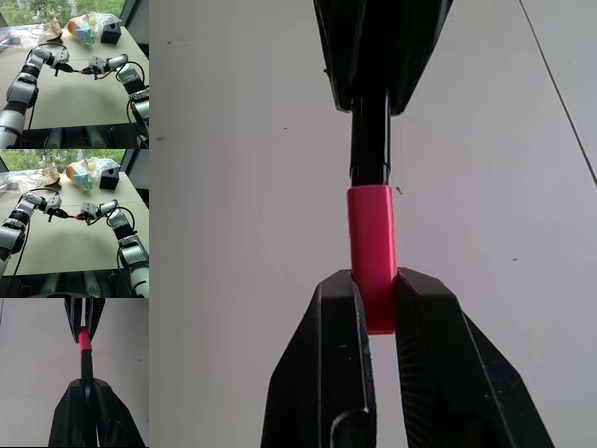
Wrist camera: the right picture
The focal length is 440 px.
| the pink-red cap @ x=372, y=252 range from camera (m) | 0.097 |
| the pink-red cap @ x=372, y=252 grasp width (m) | 0.010 |
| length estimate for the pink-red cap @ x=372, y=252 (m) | 0.033 |
